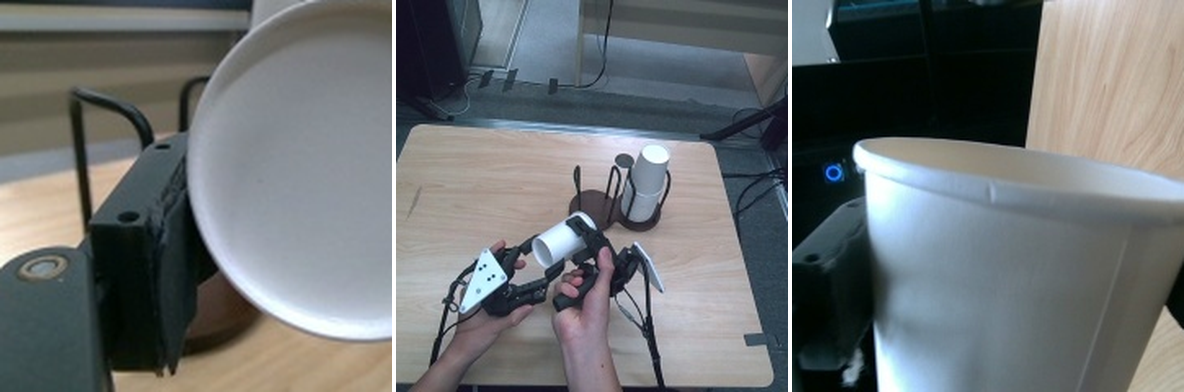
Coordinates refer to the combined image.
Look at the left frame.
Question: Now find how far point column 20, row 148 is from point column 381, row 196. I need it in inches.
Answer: 63.8 in

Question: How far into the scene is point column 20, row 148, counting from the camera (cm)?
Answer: 161.2 cm

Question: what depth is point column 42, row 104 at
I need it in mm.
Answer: 1606 mm

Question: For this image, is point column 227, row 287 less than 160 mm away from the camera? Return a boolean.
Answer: false

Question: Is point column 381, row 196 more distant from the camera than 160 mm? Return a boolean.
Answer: false

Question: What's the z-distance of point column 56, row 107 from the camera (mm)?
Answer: 1633 mm

